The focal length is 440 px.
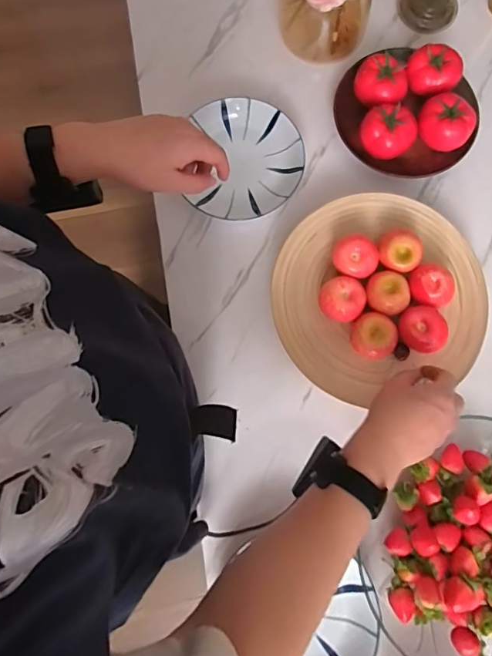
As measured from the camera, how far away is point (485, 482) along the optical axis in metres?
0.570

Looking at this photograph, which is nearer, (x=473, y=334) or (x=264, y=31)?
(x=473, y=334)

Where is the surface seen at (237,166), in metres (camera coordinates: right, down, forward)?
(-0.012, -0.260, 0.674)

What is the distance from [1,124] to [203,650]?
7.088 feet

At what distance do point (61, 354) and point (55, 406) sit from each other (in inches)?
1.18

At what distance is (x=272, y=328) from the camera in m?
0.645

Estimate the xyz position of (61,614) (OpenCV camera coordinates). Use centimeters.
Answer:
(-7.9, 12.0, 22.2)

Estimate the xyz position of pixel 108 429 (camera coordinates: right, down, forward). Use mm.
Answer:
(-90, 63, 317)

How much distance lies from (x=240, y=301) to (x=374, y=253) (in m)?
0.206

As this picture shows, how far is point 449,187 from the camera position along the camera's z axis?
646 millimetres

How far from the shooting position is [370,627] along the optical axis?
0.589 meters

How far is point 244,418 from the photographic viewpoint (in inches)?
25.29

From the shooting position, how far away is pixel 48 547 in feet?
0.730

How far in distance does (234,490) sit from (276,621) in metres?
0.233

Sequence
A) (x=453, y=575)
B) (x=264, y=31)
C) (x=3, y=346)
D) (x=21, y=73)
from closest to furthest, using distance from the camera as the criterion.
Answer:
(x=3, y=346), (x=453, y=575), (x=264, y=31), (x=21, y=73)

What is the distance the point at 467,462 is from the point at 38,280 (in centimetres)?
54.6

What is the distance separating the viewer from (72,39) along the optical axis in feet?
5.462

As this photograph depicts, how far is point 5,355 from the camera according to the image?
24.5 cm

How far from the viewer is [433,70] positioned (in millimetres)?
591

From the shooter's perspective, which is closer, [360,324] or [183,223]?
[360,324]

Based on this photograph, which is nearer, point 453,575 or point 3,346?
point 3,346

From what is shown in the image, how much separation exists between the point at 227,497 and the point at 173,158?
0.437 m

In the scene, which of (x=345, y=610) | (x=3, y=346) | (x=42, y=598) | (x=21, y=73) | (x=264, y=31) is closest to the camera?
(x=42, y=598)
